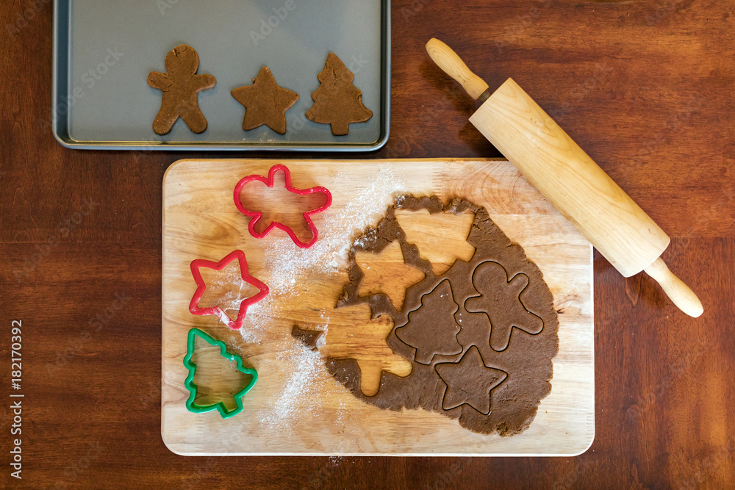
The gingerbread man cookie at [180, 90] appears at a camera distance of 61.8 centimeters.
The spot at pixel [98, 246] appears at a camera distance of 63.0 centimeters.
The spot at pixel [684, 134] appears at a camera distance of 62.7 centimeters.
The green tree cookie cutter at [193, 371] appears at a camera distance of 58.8 centimeters.
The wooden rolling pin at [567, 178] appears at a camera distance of 56.2 centimeters.
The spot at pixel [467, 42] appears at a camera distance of 62.8 centimeters.
